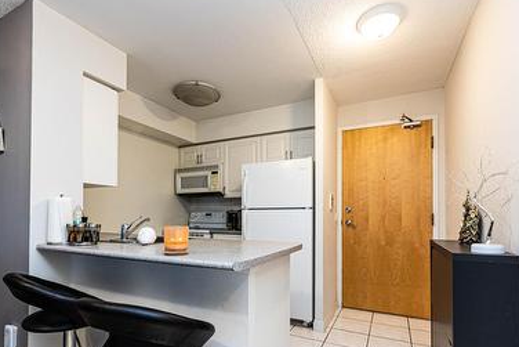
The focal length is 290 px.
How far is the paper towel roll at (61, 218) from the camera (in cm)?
177.3
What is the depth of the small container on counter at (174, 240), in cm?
136.7
